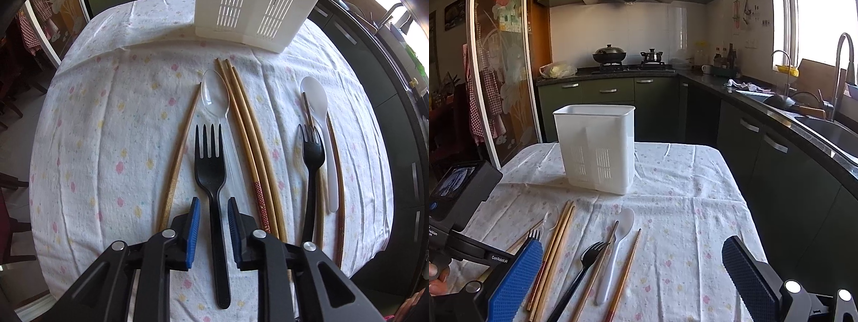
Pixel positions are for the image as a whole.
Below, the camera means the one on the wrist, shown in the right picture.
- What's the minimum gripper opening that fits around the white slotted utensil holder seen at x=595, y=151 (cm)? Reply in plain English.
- Side to side, the width of the white slotted utensil holder seen at x=595, y=151 is about 14.3 centimetres.
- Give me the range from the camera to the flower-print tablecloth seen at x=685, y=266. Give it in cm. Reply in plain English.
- From where the picture was taken, the flower-print tablecloth seen at x=685, y=266 is about 27.9 centimetres away.
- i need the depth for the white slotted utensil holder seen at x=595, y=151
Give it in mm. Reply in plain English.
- The white slotted utensil holder seen at x=595, y=151 is at a depth of 384 millimetres.
